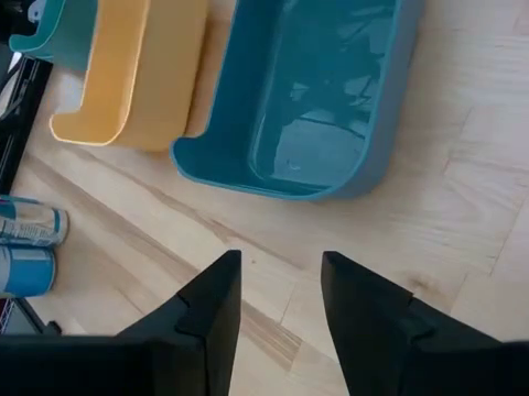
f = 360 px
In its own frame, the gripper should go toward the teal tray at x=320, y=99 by 45 millimetres to the right and 32 millimetres up.
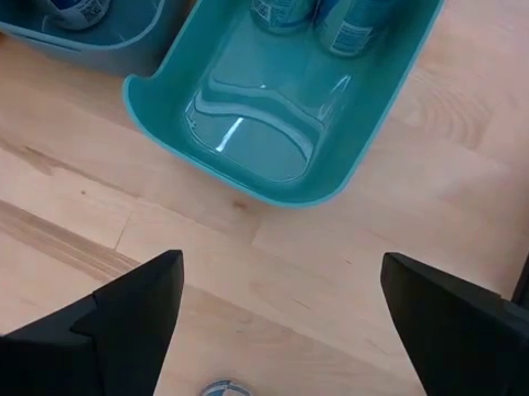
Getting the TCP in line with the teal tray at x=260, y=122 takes 3 millimetres to the left and 13 millimetres up.
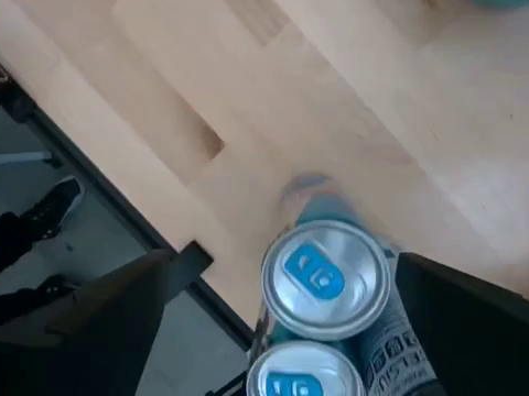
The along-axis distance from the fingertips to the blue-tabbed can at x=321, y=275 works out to 28 millimetres.
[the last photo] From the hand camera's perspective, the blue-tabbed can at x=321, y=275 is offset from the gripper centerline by 23 millimetres down.
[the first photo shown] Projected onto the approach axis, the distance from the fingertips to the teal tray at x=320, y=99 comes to 195 millimetres.
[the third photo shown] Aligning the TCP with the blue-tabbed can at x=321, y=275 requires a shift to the right.
